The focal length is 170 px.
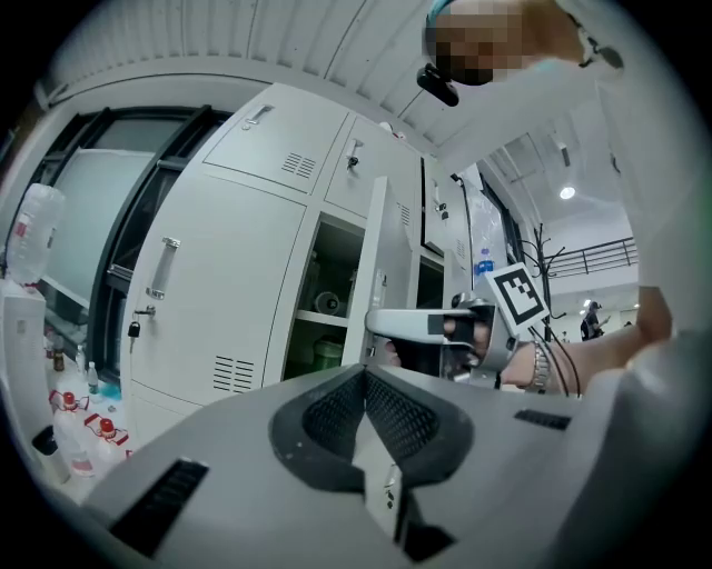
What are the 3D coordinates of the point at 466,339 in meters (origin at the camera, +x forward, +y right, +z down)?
(0.138, 0.102, 0.053)

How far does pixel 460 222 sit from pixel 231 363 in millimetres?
805

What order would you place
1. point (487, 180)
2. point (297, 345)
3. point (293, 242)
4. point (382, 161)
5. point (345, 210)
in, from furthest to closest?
1. point (487, 180)
2. point (297, 345)
3. point (382, 161)
4. point (345, 210)
5. point (293, 242)

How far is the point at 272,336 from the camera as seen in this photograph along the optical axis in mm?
265

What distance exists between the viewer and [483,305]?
0.133m

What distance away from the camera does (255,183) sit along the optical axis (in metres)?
0.281

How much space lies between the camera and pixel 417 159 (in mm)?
544

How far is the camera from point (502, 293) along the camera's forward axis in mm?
129

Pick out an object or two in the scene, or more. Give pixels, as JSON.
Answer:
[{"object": "door", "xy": [374, 278]}]

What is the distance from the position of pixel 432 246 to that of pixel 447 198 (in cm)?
27.9

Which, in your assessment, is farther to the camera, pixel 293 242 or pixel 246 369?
pixel 293 242

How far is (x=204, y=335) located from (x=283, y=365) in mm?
145

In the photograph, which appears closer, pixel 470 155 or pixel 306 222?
pixel 306 222

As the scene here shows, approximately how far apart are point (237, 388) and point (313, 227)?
1.087 feet

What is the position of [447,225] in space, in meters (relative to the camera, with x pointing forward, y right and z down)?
(0.523, 0.309, -0.203)

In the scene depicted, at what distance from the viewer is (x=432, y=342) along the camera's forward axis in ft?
0.456

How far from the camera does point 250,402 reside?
55 mm

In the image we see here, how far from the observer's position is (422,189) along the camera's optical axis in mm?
517
